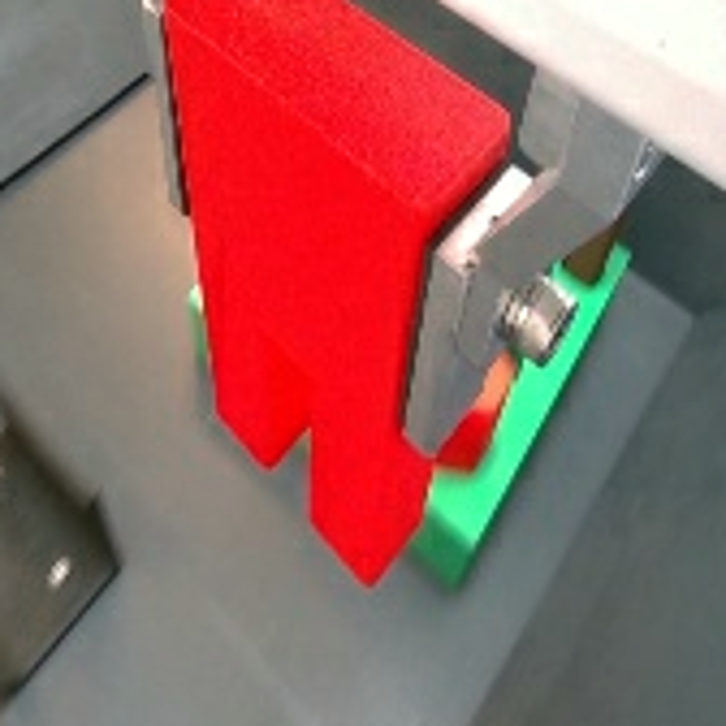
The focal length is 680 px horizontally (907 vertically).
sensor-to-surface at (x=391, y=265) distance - 4.3 inches
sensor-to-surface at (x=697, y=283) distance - 22.0 inches
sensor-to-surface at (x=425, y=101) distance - 4.5 inches
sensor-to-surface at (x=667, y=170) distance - 21.4 inches
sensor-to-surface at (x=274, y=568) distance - 17.0 inches
